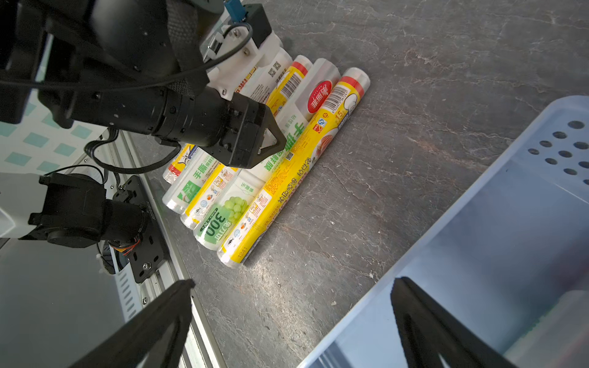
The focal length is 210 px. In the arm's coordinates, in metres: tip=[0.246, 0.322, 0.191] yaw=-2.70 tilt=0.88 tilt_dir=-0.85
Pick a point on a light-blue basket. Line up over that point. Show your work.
Light-blue basket: pixel (500, 257)
Where the gripper would land: (338, 277)
Gap right in the image ≈ 0.164 m
Gap up in the image ≈ 0.020 m
Image right, in the arm's axes = (cos(yaw), sin(yaw)) = (cos(-2.70), sin(-2.70)) = (-0.904, -0.427)
Image up, in the arm's axes = (-sin(yaw), cos(yaw)) = (0.427, -0.904)
Move = gap right × image right + gap up × image up = 0.164 × (-0.904, -0.427) + 0.020 × (0.427, -0.904) = (-0.140, -0.088) m
Target = tip + move = (0.246, 0.322) + (-0.140, -0.088) = (0.106, 0.234) m
Length of the move = √((-0.140)² + (-0.088)²) = 0.165 m
Lined up before moving (within 0.02 m)? 0.165 ≥ 0.02, so no
